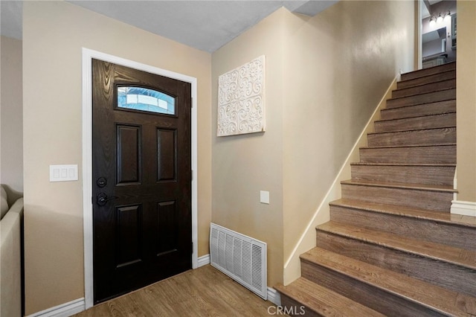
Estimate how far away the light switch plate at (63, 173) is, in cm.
169.7
